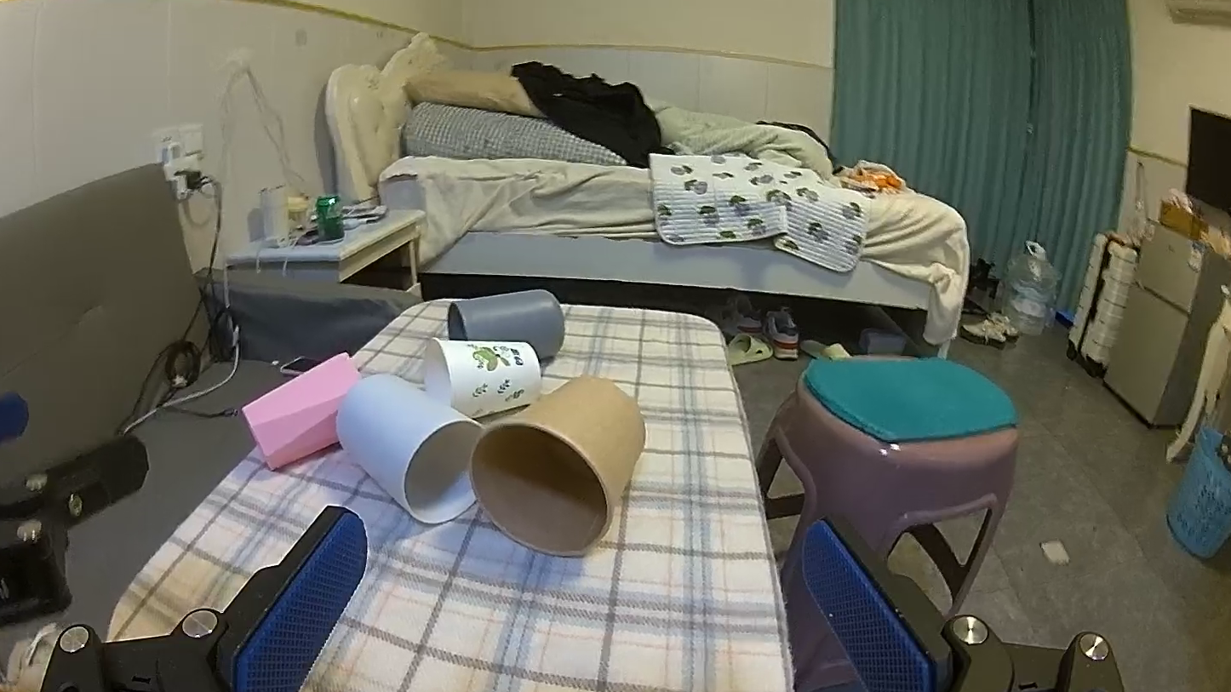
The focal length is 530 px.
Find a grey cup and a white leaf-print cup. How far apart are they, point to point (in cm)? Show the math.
Grey cup: at (507, 323), depth: about 47.9 cm
White leaf-print cup: at (486, 374), depth: about 39.7 cm
Gap across the image: about 4.5 cm
Depth gap = 47.9 - 39.7 = 8.2 cm
Total distance = sqrt(gap across the image^2 + depth gap^2) = sqrt(4.5^2 + 8.2^2) = 9.4 cm
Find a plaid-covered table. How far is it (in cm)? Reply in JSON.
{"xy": [520, 642], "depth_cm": 23.8}
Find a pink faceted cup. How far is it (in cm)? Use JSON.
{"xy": [303, 420], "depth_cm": 34.4}
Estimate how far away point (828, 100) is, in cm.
252.5
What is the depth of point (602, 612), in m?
0.257
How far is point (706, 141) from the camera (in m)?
1.814
